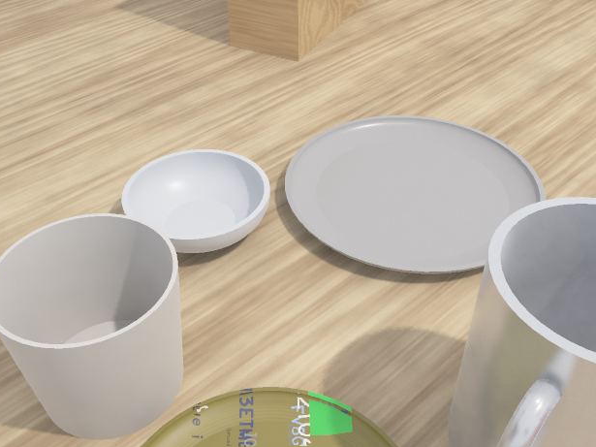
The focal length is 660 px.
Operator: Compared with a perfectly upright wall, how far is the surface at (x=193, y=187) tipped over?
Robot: ~57 degrees
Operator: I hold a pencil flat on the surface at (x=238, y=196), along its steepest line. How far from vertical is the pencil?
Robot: ~56 degrees
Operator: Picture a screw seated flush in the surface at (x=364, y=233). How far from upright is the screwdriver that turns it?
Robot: ~0 degrees
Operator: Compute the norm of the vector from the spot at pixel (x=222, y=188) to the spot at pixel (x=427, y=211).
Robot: ~147 mm
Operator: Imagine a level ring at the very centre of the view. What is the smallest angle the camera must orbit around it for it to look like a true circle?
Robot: ~50 degrees
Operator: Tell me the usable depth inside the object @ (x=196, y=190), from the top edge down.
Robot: ~27 mm
